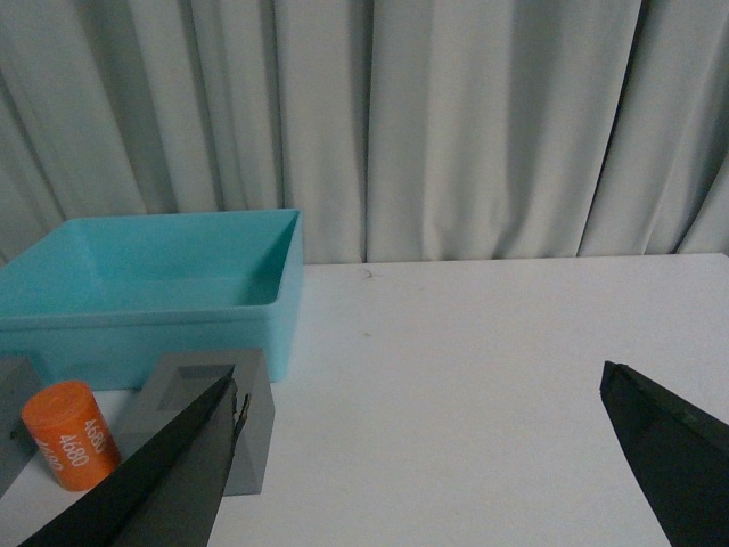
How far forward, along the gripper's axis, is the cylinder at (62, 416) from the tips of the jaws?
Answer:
About 6 in
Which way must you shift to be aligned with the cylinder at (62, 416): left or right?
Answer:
Left
